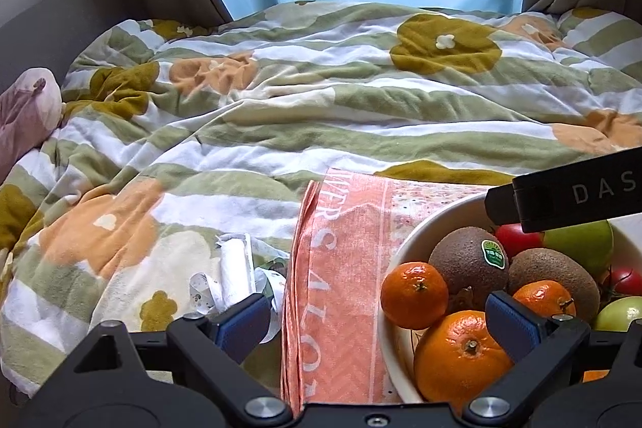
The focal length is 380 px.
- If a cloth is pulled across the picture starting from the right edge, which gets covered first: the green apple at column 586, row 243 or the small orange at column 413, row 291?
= the green apple
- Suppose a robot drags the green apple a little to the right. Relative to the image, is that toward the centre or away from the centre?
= away from the centre
